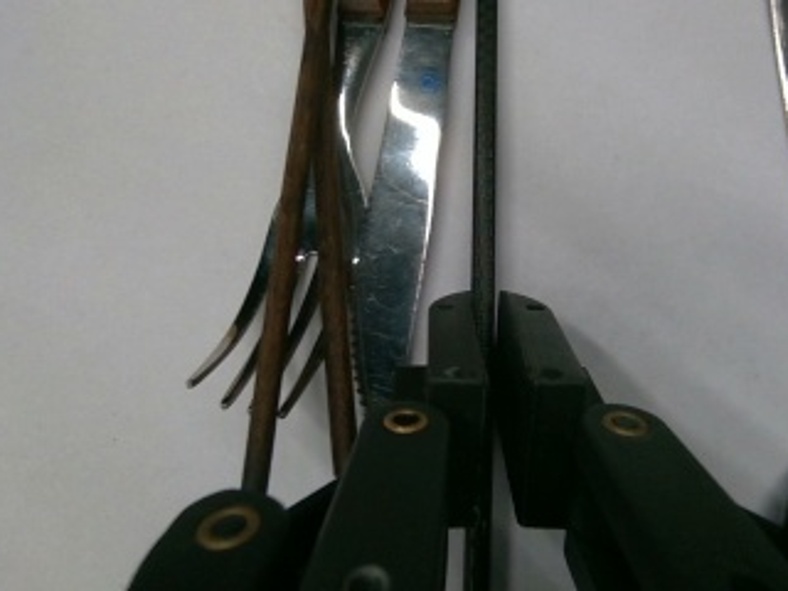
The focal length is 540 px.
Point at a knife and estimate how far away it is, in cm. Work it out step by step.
Position in the image: (397, 220)
Edges: (370, 194), (433, 205)
Span in the image = sqrt((433 - 370)**2 + (205 - 194)**2) = 64 px
Actual span ~ 1.5 cm
Depth = focal length * actual span / span in the image = 540 * 1.5 / 64 = 12.7 cm
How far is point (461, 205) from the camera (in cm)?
12.4
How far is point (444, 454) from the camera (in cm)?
6.1
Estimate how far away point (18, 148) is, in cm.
13.9
